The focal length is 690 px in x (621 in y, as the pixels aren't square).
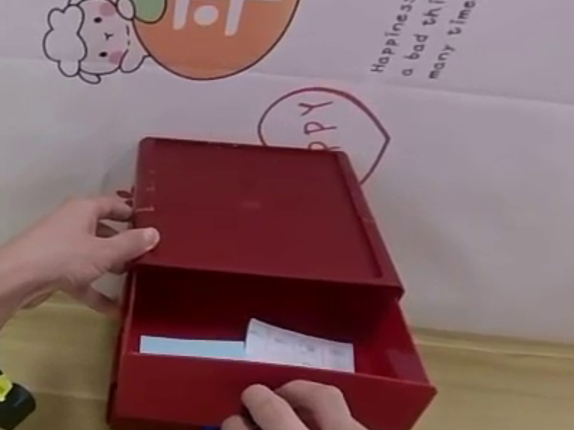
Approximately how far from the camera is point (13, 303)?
1.294 feet

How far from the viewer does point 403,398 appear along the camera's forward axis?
454mm

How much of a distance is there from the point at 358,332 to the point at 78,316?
1.070ft

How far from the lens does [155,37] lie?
1.890 ft

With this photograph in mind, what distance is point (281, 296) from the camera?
52.1 centimetres

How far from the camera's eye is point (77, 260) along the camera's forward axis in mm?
417

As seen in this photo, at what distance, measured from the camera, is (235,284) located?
504mm

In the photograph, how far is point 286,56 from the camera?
612mm

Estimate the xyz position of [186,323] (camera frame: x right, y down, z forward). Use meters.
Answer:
(-0.069, 0.088, 0.511)

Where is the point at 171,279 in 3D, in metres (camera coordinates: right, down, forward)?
(-0.076, 0.050, 0.487)

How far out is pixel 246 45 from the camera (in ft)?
1.954

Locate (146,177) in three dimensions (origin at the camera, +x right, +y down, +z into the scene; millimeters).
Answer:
(-112, -37, 583)

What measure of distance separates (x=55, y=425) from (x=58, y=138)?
0.967 ft

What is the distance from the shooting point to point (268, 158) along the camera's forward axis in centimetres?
65.2
